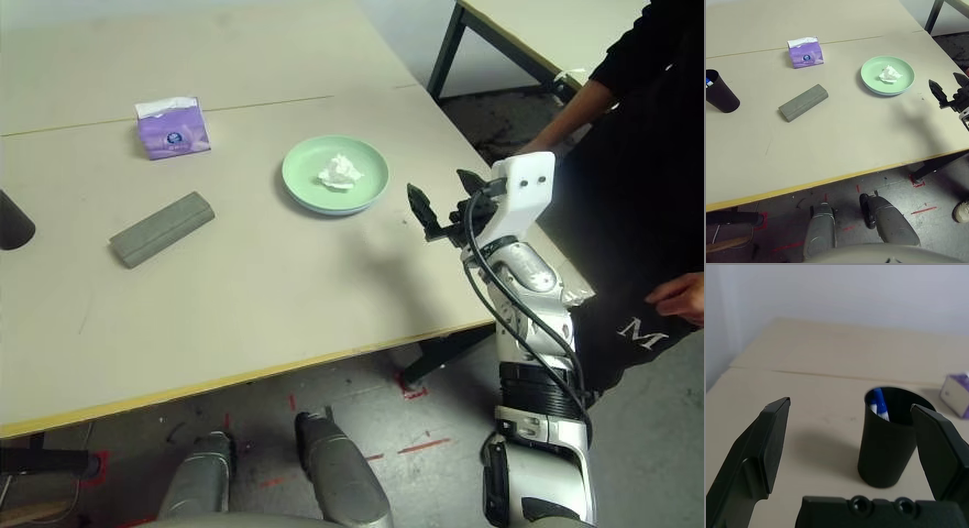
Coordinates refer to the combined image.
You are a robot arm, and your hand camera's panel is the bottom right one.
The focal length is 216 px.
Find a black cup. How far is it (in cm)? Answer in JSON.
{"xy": [887, 437], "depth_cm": 23.5}
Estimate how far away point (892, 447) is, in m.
0.245
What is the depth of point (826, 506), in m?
0.058
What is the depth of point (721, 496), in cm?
6.4
